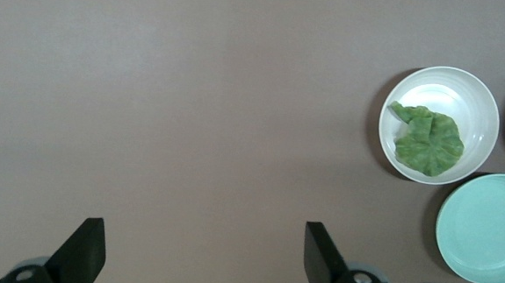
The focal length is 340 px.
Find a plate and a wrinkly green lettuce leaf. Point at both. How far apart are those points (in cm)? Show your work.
Plate: pixel (471, 222), depth ≈ 58.8 cm
Wrinkly green lettuce leaf: pixel (431, 147), depth ≈ 56.8 cm
Offset across the image ≈ 15.6 cm
Depth offset = 58.8 - 56.8 = 2.0 cm
Straight-line distance = √(offset across the image² + depth offset²) = √(15.6² + 2.0²) = 15.7 cm
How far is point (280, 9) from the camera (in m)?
0.569
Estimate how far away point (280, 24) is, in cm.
57.1
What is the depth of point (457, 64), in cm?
57.3
